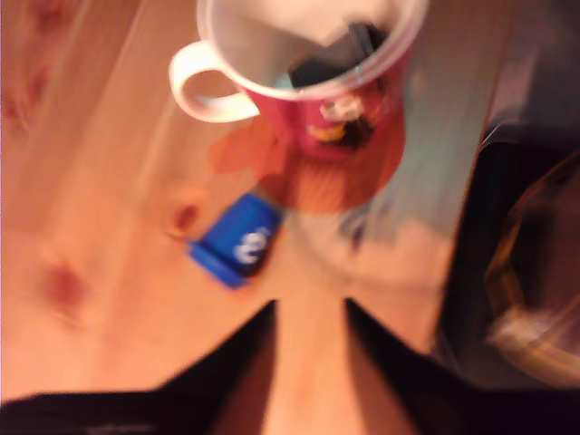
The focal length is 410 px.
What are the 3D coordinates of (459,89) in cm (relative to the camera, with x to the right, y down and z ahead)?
(8.6, -6.8, 21.3)

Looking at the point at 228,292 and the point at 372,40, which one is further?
the point at 228,292

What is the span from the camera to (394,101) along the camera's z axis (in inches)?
7.34

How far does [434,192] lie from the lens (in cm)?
20.5

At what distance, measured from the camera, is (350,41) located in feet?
0.649

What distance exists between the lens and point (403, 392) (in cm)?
7.5

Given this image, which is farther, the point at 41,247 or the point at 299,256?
the point at 41,247

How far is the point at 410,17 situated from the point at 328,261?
0.117 metres

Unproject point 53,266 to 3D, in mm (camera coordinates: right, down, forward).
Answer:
(-144, 28, 248)

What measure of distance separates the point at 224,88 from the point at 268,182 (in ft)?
0.218

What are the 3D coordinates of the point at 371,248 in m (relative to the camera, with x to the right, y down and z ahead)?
(0.040, 0.014, 0.207)

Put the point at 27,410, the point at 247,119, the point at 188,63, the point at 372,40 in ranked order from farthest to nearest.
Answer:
the point at 247,119, the point at 372,40, the point at 188,63, the point at 27,410

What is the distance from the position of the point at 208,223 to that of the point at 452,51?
161 millimetres

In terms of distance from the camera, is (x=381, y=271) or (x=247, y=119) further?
(x=247, y=119)

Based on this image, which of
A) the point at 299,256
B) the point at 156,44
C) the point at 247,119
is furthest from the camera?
the point at 156,44

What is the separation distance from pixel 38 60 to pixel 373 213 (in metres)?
0.249

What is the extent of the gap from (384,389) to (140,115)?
8.94 inches

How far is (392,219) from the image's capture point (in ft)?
0.679

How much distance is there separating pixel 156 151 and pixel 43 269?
99mm

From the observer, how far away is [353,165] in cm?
21.7

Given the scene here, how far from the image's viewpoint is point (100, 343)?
0.761ft

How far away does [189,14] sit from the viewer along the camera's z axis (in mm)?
260

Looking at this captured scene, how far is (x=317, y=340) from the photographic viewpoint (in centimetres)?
20.4
